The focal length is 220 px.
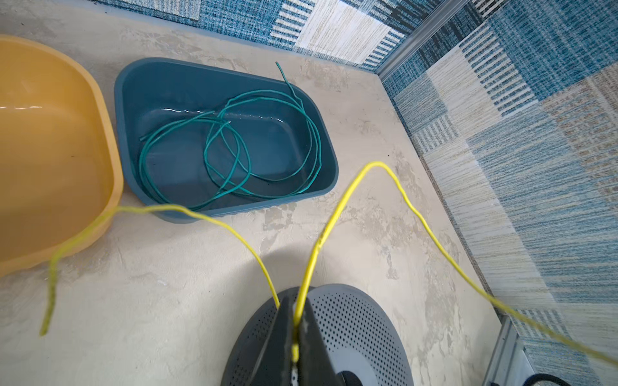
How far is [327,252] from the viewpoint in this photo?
329mm

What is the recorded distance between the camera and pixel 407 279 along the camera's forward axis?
0.406m

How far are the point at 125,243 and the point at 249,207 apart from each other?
122 mm

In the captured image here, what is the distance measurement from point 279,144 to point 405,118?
20.81 inches

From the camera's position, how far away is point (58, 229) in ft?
0.603

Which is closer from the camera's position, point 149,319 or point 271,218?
point 149,319

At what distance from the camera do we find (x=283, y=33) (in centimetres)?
46.5

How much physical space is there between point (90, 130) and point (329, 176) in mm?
273

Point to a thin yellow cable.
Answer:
[338,214]

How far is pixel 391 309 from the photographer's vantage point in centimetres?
35.6

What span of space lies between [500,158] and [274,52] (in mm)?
581

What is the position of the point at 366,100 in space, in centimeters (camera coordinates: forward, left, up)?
(57.3, -18.4, 21.3)

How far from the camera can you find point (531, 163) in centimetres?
48.6

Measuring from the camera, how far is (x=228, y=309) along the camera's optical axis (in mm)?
234

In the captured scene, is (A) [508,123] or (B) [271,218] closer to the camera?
(B) [271,218]

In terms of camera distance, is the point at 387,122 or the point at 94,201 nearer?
the point at 94,201

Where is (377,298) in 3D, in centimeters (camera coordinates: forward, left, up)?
(34.8, -13.0, -17.0)

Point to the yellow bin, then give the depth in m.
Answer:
(50,150), 0.199 m

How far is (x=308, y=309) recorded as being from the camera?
8.3 cm
